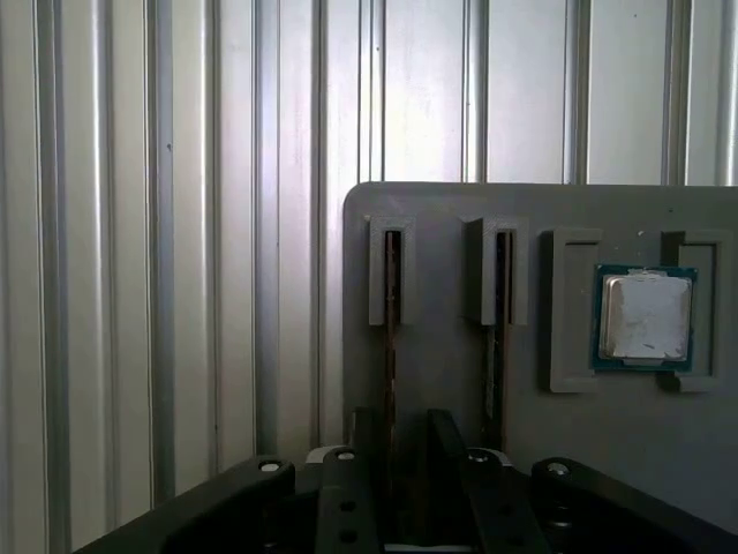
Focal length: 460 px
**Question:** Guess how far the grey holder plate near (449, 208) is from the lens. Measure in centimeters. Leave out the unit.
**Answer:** 16.5

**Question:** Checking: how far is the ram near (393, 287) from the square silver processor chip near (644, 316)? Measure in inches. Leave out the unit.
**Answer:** 3.5

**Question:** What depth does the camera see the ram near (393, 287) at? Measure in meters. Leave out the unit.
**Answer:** 0.151

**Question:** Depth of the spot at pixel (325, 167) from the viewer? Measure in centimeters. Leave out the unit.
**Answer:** 17.2

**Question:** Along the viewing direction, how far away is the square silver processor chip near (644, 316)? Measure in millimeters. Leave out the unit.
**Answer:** 157

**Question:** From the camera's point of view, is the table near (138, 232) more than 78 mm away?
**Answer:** yes

